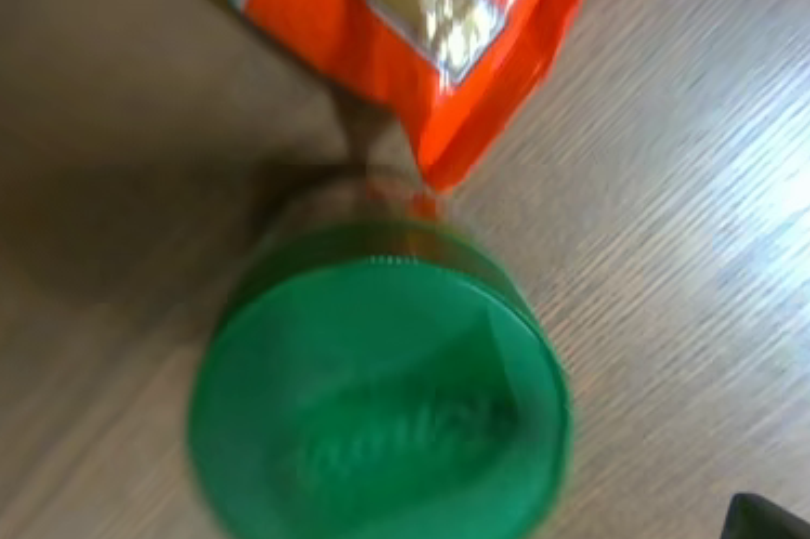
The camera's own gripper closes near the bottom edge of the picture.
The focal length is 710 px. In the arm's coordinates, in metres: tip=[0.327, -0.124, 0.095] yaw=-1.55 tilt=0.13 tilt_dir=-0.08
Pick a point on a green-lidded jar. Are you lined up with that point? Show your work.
Green-lidded jar: at (377, 421)
Spot straight below the gripper: (357, 440)
Gap right in the picture ≈ 0.003 m
Gap up in the picture ≈ 0.003 m
Picture right, in the arm's axes = (cos(yaw), sin(yaw)) = (cos(-1.55), sin(-1.55)) = (0.021, -1.000)
Picture up, in the arm's axes = (-sin(yaw), cos(yaw)) = (1.000, 0.021)
Move = gap right × picture right + gap up × picture up = 0.003 × (0.021, -1.000) + 0.003 × (1.000, 0.021) = (0.003, -0.003) m
Goal = tip + move = (0.327, -0.124) + (0.003, -0.003) = (0.330, -0.127) m
Distance to move = √(0.003² + (-0.003)²) = 0.004 m
Lined up (within 0.02 m)? 0.004 < 0.02, so yes
